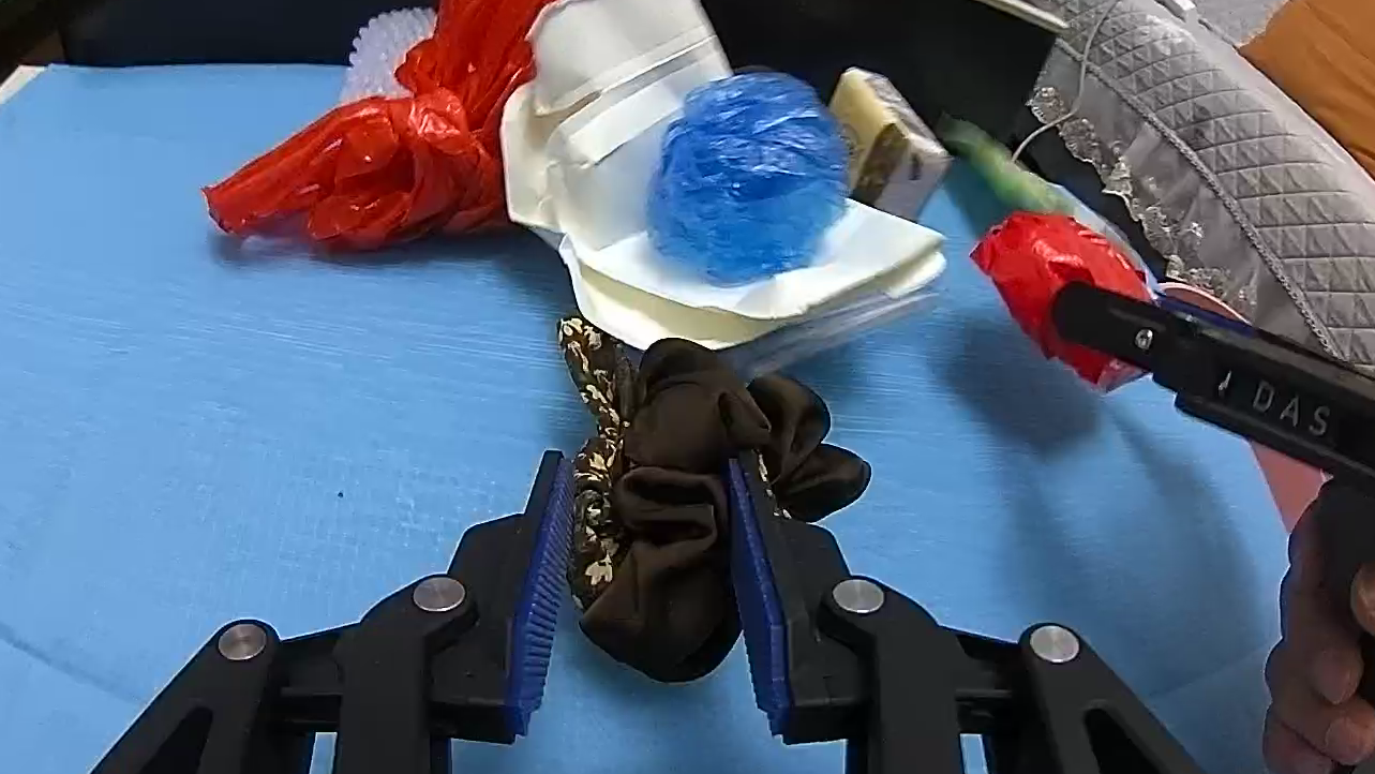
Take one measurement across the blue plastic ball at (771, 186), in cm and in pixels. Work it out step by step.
Physical span ~ 5.5 cm
Edges: (660, 152), (846, 209)
Apparent span = sqrt((846 - 660)**2 + (209 - 152)**2) = 195 px
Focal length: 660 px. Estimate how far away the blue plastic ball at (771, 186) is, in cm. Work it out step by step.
Depth = focal length * physical span / apparent span = 660 * 5.5 / 195 = 18.6 cm
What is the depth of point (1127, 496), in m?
0.20
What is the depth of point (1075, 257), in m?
0.18
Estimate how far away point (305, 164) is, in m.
0.19
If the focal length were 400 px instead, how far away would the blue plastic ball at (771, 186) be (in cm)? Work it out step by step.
Depth = focal length * physical span / apparent span = 400 * 5.5 / 195 = 11.3 cm
